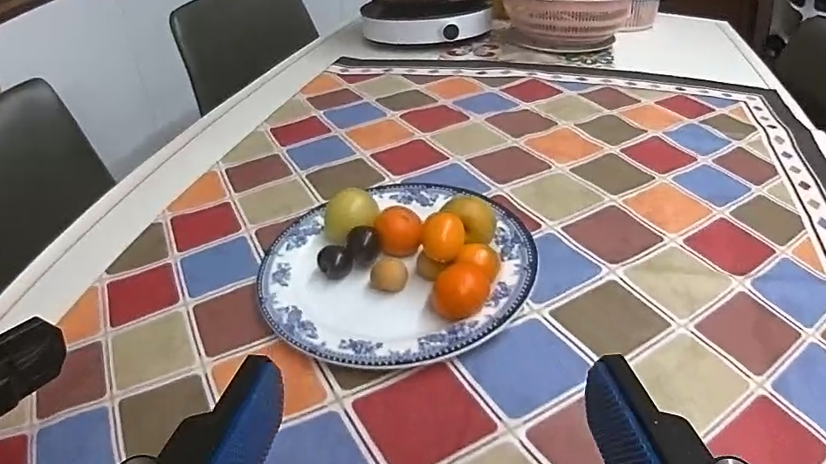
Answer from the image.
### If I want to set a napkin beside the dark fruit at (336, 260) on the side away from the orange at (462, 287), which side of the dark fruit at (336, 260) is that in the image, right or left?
left

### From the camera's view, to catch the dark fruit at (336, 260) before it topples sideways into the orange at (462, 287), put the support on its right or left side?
right

